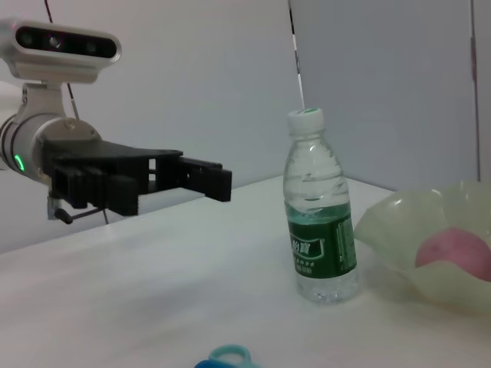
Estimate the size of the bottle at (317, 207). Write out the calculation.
Actual size ≈ 17.7 cm
Edge pixels: (306, 109), (329, 303)
Size in pixels = √((329 - 306)² + (303 - 109)²) = 195 px
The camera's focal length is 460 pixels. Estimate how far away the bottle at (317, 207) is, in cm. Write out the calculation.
Depth = focal length · actual size / size in pixels = 460 · 17.7 / 195 = 41.8 cm
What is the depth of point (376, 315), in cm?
40.0
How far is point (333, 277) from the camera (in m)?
0.42
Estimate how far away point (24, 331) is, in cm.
47.6
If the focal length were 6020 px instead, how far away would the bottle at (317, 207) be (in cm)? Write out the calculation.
Depth = focal length · actual size / size in pixels = 6020 · 17.7 / 195 = 546.4 cm
